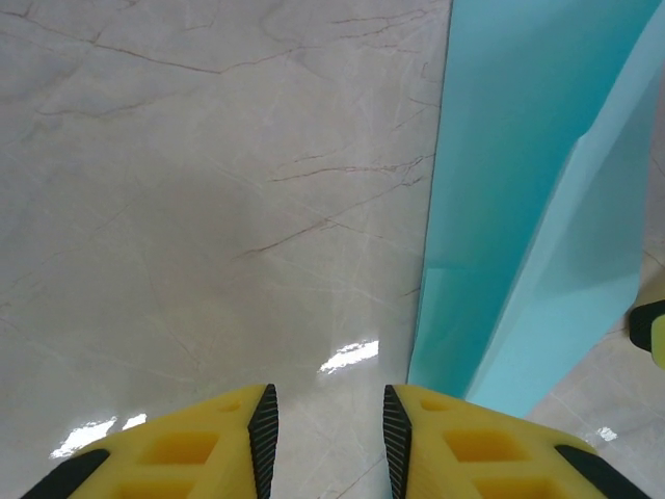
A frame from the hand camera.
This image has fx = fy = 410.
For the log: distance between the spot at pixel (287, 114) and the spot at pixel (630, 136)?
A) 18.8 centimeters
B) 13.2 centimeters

B

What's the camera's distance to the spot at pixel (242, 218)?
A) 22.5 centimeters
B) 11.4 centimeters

B

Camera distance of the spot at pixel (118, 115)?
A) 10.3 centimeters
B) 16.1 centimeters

A

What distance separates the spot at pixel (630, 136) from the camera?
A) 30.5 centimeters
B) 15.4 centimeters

B

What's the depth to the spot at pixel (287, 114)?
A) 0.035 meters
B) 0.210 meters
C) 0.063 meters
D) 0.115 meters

D

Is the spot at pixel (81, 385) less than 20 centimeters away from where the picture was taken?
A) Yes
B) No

A

